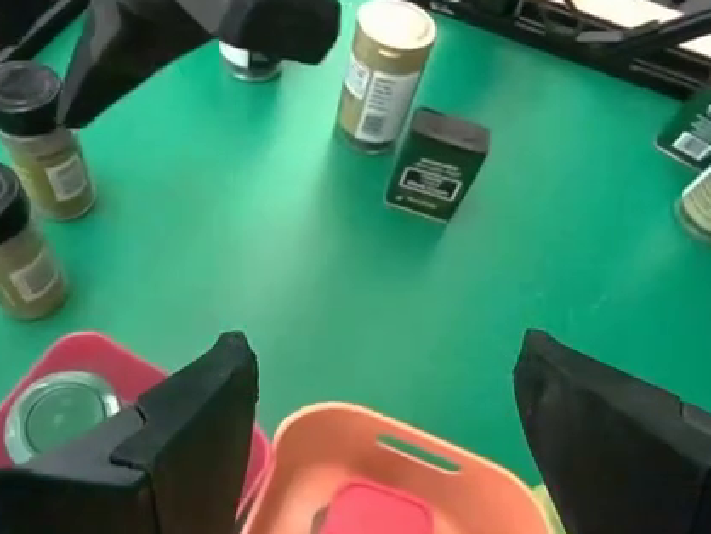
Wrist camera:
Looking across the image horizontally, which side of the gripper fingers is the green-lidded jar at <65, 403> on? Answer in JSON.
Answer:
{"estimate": "left"}
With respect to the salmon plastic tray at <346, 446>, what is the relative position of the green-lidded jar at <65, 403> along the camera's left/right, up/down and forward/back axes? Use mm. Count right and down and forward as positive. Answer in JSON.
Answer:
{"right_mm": -118, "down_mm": -43, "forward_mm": -77}
